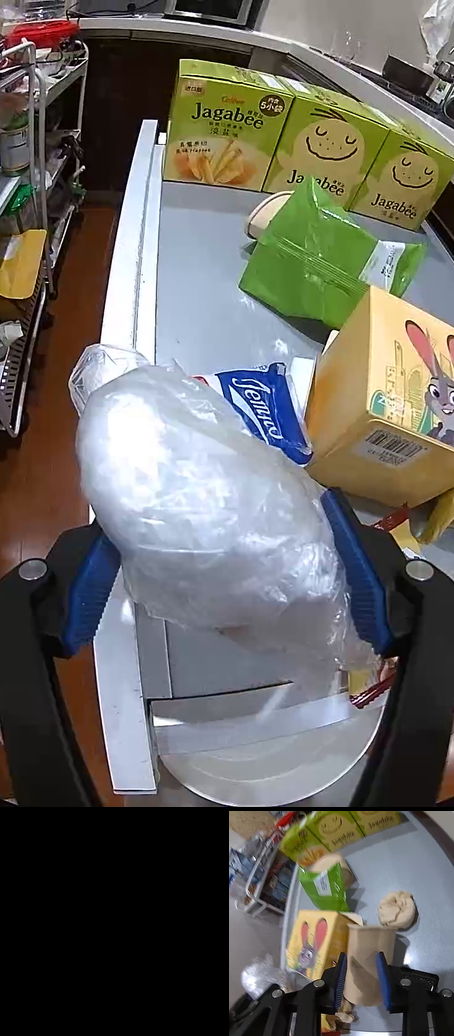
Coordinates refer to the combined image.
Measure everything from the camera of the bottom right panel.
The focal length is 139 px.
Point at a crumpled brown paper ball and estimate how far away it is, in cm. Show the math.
Pixel: (397, 912)
Edges: (377, 910), (416, 909)
Size in the image = sqrt((416 - 377)^2 + (910 - 909)^2) = 39 px
True size ≈ 5.1 cm
Distance from the camera = focal length * true size / size in the image = 139 * 5.1 / 39 = 18.2 cm
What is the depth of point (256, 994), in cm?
15.1
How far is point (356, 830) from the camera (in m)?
0.280
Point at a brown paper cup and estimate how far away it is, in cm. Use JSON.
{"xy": [369, 952], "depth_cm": 13.8}
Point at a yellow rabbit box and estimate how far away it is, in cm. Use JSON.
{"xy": [312, 939], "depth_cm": 15.8}
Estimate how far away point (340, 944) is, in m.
0.161
